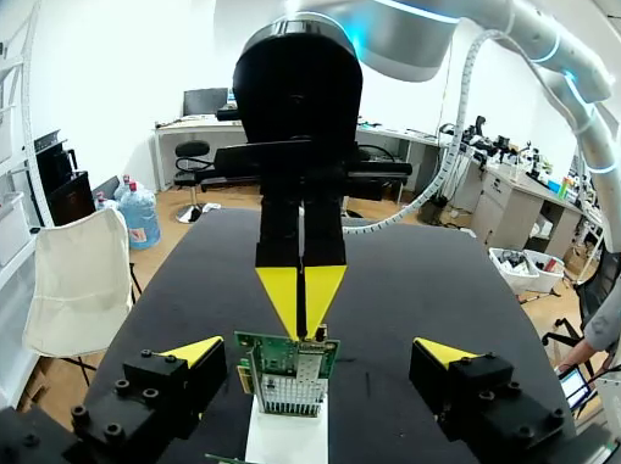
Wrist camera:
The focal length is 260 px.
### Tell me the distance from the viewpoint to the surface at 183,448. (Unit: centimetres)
Around 16.4 centimetres.

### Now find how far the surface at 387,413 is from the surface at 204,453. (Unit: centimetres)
I get 20.1 centimetres.

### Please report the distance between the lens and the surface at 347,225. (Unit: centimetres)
About 57.5 centimetres.

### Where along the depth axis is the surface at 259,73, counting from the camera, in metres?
Depth: 0.106 metres.

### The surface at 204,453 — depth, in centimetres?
I'd estimate 16.5 centimetres.

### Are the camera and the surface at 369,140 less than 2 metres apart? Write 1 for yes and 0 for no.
0

